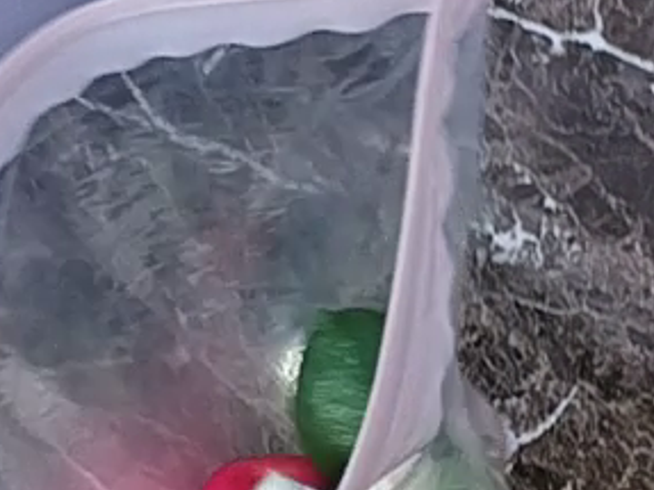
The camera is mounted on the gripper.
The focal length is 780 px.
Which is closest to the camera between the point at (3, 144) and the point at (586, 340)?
the point at (3, 144)
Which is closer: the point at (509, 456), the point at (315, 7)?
the point at (315, 7)
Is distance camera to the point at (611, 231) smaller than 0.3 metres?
no
